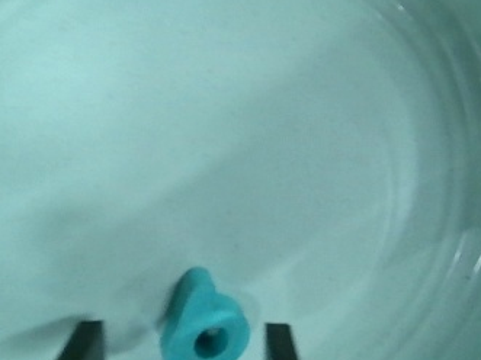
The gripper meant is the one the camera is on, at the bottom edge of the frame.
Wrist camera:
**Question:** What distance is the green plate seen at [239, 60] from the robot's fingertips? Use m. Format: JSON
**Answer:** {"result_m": 0.087}

